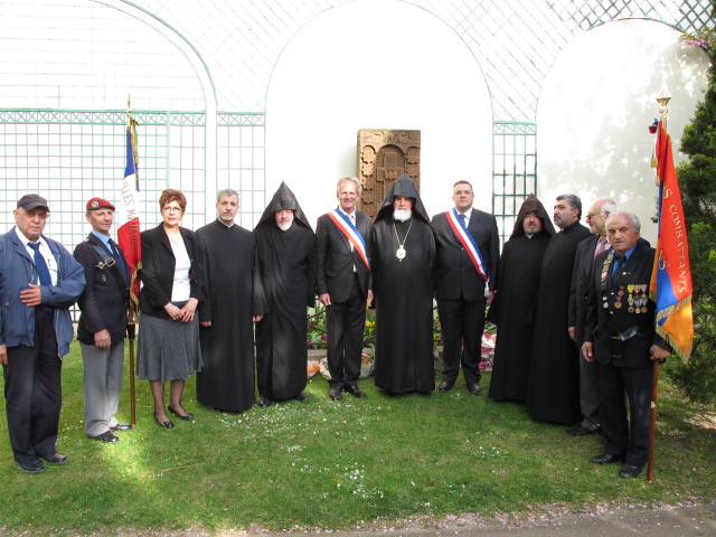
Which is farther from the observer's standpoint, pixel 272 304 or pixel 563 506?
pixel 272 304

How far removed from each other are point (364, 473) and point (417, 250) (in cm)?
253

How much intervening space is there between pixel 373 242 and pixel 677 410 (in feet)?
10.9

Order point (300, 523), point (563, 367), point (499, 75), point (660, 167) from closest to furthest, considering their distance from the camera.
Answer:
point (300, 523), point (660, 167), point (563, 367), point (499, 75)

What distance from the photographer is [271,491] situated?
13.6 ft

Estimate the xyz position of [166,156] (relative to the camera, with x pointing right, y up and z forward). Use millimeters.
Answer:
(-2841, 1665, 9430)

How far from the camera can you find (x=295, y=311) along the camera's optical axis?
6.06 m

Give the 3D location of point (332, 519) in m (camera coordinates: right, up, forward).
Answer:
(-0.15, -1.50, 3.81)

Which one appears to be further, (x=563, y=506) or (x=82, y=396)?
(x=82, y=396)

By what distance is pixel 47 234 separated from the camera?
941 centimetres

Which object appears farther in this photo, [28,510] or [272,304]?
[272,304]

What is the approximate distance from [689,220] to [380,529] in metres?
3.58

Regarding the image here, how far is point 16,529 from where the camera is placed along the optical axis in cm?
368

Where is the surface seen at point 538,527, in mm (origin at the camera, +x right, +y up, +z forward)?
(1068, -1531, 3766)

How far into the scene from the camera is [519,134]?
9680 mm

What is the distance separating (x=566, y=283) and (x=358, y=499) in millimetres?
2715

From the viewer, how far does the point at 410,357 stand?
6293mm

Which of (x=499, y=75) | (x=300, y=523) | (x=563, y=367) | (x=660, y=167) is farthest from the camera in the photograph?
(x=499, y=75)

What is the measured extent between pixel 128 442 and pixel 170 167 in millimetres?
5334

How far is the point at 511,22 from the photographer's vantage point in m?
9.58

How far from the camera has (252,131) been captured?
941 centimetres

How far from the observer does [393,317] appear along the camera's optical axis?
6277 millimetres

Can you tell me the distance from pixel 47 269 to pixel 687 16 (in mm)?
9565
